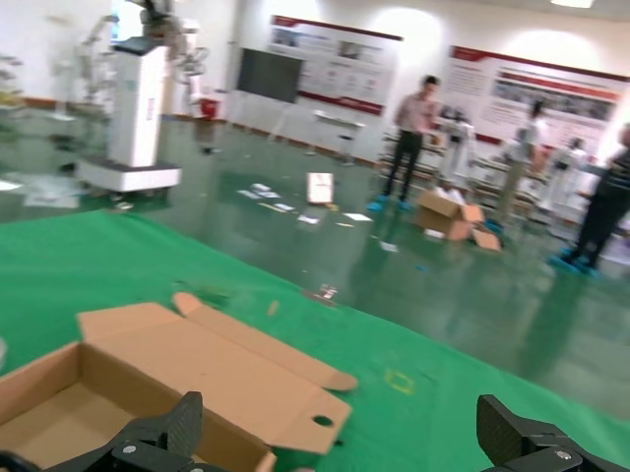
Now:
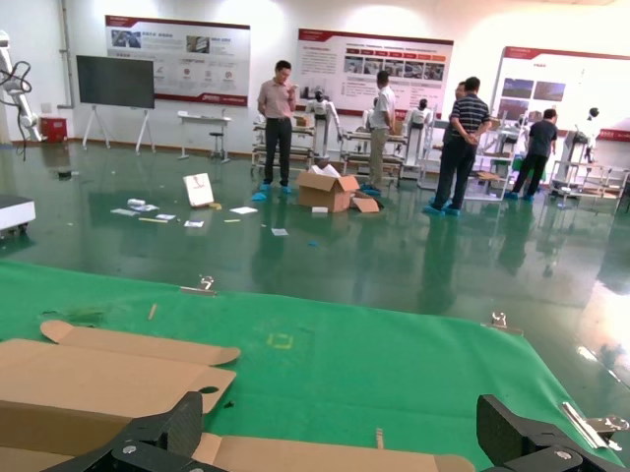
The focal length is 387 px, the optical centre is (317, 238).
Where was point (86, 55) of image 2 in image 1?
[248, 48]
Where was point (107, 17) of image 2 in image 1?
[275, 16]
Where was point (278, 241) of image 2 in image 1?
[383, 255]
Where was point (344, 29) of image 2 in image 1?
[502, 52]
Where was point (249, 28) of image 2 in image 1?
[402, 39]
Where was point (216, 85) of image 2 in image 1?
[356, 90]
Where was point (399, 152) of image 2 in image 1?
[532, 191]
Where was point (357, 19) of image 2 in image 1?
[521, 42]
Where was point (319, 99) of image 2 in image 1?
[457, 120]
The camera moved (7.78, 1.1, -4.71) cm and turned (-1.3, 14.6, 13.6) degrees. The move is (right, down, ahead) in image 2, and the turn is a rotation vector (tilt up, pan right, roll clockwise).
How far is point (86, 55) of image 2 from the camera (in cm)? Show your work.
Match in image 1: (248, 48)
Lens distortion: small
Corrected for the turn = (248, 48) rotated by (1.3, -14.6, -13.6) degrees = (87, 54)
Disparity in x = 87 - 86 = 1 px, too small to triangulate
Estimated depth: about 546.5 cm
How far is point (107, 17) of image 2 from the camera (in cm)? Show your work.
Match in image 1: (275, 16)
Lens distortion: small
Corrected for the turn = (275, 16) rotated by (1.3, -14.6, -13.6) degrees = (110, 15)
Disparity in x = 110 - 107 = 3 px, too small to triangulate
Estimated depth: about 527.5 cm
